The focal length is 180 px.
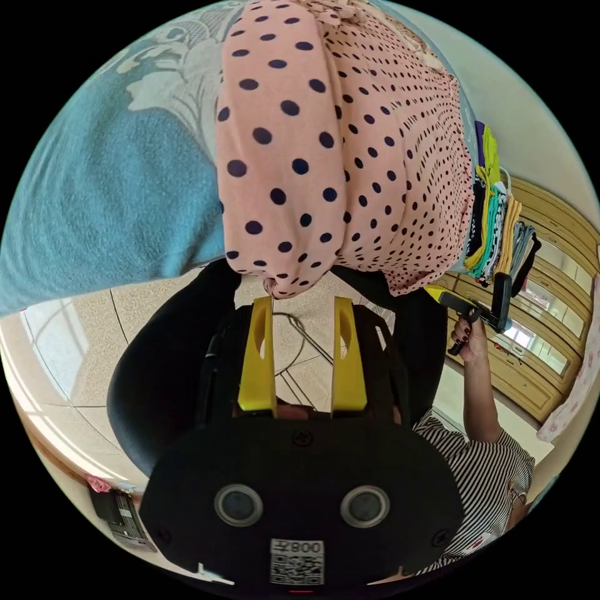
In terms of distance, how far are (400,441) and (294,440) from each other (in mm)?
36

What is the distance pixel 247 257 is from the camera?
79mm

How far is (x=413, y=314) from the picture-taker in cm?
32.3

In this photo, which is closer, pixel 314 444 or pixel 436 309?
pixel 314 444

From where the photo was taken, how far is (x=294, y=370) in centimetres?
105.2

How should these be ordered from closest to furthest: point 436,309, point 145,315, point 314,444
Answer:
1. point 314,444
2. point 436,309
3. point 145,315

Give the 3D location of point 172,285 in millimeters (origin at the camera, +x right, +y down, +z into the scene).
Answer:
(-403, -61, 455)

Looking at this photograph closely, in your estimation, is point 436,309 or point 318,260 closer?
point 318,260

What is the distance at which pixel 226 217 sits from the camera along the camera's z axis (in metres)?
0.061

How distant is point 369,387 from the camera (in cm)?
6.6

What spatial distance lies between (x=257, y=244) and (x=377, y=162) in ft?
0.253

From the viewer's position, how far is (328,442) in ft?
0.147

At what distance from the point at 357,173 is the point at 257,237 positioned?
6.0 cm

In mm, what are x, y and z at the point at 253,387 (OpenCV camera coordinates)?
(-20, 34, 66)

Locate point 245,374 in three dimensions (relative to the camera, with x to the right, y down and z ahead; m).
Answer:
(-0.025, 0.030, 0.071)

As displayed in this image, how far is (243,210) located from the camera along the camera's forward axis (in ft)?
0.197

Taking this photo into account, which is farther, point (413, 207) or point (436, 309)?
point (436, 309)

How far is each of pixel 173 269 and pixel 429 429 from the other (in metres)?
0.458

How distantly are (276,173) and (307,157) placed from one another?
1.5 cm

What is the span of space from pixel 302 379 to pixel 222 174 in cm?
122.1

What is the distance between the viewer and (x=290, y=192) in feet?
0.207

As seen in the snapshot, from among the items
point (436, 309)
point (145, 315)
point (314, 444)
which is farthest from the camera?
point (145, 315)

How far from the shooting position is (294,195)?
6.4 cm
